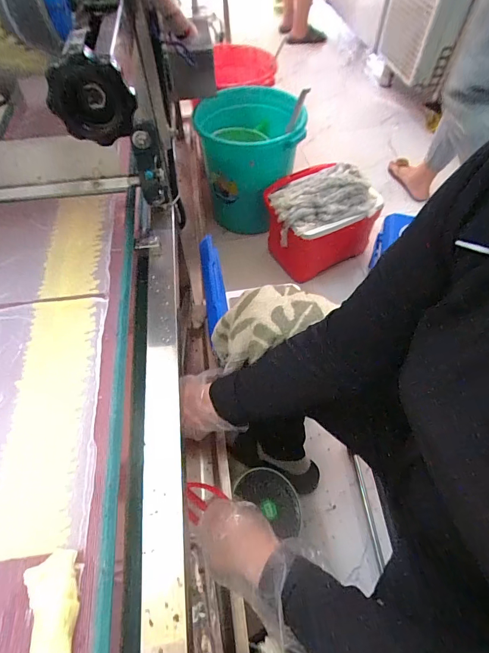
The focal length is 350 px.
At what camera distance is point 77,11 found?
312mm

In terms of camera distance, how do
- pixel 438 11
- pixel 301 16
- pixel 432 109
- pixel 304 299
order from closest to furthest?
pixel 304 299 < pixel 438 11 < pixel 432 109 < pixel 301 16

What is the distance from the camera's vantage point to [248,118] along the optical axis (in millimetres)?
1103

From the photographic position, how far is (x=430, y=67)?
1.351 meters

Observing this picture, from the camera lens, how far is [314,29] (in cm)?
213.4

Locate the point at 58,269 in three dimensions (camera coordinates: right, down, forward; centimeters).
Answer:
(-26.7, -8.2, 49.7)

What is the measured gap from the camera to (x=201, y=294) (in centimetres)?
97.2

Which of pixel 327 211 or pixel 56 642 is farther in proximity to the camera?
pixel 327 211

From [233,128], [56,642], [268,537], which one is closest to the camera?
[56,642]

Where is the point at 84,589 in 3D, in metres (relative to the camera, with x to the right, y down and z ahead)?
(-0.137, 0.226, 0.298)

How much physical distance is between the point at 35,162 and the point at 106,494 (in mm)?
459

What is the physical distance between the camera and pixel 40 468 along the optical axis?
0.352m

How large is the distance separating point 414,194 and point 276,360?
1.146 meters

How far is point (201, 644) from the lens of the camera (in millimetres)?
452

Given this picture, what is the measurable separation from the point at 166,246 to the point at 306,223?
0.527 meters

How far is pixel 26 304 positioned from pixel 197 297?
0.553 meters

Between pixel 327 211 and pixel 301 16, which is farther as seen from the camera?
pixel 301 16

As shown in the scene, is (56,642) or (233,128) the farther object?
(233,128)

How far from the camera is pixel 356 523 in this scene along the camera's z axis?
0.763m

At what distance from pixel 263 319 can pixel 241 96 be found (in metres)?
0.951

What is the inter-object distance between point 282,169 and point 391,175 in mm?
575

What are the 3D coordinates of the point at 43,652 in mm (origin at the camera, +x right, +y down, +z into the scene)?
(-155, 251, 267)

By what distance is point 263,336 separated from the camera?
1.475 ft
